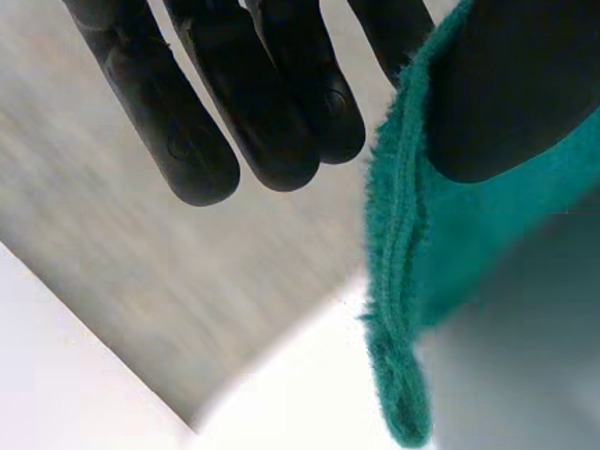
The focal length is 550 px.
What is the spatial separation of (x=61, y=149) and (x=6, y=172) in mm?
64

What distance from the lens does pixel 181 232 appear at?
63.4cm

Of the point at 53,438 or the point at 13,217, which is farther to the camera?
the point at 13,217

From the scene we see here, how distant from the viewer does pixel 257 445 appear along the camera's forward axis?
496 mm

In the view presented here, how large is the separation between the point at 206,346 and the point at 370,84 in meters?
0.36

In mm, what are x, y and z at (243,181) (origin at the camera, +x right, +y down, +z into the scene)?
(-63, -50, 626)

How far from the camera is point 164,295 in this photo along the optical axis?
25.43 inches

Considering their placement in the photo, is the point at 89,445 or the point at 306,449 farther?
the point at 89,445

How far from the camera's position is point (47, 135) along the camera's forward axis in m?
0.61

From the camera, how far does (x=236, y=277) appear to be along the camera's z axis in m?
0.65

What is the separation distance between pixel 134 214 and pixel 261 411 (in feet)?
0.84

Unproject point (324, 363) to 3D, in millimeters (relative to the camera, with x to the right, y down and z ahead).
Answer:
(24, 132, 531)

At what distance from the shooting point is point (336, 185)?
2.073ft

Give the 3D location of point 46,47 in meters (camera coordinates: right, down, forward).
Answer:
(-0.268, -0.189, 0.591)

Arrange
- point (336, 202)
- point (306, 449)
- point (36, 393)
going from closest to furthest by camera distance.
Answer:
point (306, 449) → point (36, 393) → point (336, 202)

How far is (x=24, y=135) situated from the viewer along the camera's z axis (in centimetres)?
60.6

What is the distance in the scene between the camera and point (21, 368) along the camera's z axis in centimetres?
53.2

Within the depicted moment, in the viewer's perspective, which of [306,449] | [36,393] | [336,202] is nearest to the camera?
[306,449]

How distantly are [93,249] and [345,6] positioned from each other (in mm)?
391

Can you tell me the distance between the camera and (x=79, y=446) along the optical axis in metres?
0.53

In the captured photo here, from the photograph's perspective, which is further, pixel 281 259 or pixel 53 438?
pixel 281 259

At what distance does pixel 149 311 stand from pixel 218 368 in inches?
4.16

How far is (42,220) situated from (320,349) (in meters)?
0.34
